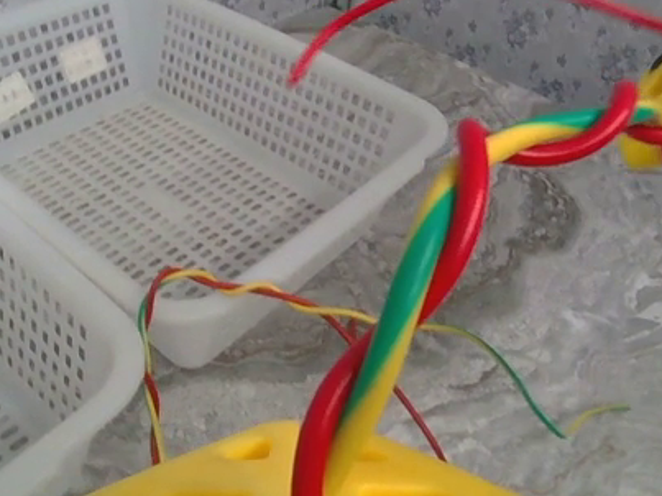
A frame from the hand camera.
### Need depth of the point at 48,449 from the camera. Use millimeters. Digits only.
244

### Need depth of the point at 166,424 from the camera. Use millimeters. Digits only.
372

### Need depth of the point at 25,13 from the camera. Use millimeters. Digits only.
503

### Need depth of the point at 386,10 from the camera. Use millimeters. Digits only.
846

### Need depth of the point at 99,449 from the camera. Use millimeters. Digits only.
357

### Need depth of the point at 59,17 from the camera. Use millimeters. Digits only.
524

